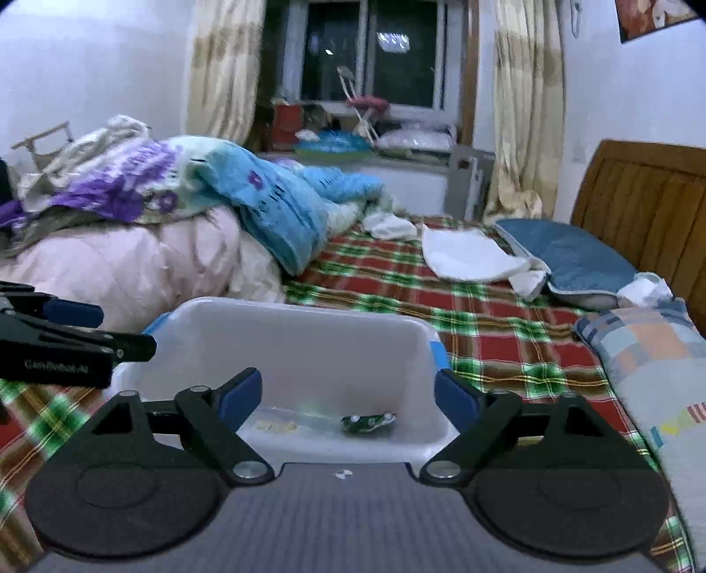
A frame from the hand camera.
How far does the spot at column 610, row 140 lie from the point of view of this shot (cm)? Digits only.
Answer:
100.0
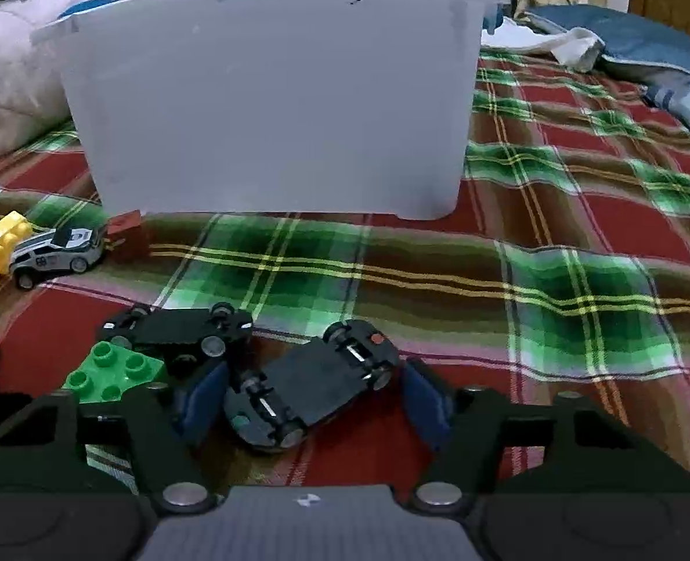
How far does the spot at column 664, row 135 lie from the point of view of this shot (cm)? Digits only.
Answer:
41.0
